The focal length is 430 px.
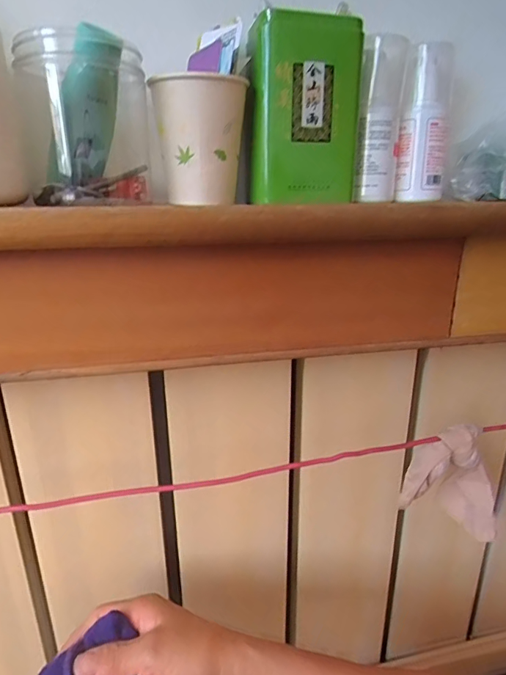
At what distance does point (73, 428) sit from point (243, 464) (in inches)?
5.79

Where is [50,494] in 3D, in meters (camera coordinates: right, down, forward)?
(-0.168, 0.130, 0.358)

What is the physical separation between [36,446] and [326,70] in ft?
1.19

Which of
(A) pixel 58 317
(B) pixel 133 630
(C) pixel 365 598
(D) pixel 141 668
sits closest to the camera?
(A) pixel 58 317

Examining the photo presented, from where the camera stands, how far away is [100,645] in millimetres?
317

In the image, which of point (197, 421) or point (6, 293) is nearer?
point (6, 293)

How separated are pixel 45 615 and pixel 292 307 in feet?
1.21

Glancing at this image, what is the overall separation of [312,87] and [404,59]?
0.09m

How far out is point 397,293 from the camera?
0.31 meters

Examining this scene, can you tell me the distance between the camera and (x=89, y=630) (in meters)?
0.33

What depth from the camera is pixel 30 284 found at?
0.25 meters

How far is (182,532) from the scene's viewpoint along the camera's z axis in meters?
0.40

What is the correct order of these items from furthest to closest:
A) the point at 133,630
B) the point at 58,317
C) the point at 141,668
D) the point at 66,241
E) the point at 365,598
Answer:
the point at 365,598, the point at 133,630, the point at 141,668, the point at 58,317, the point at 66,241

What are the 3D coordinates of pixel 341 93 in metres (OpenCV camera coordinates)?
(0.065, -0.179, 0.316)

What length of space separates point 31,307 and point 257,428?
0.684 feet

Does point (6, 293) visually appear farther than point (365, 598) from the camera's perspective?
No

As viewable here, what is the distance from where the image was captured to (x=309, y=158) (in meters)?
0.32

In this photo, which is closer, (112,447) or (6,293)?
(6,293)

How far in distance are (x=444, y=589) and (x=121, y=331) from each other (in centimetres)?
52.3

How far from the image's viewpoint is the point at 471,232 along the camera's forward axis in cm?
28.8

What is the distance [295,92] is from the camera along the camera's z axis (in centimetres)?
30.7

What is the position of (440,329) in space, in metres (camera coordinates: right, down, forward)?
(0.145, -0.007, 0.332)

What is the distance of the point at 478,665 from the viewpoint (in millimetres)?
546
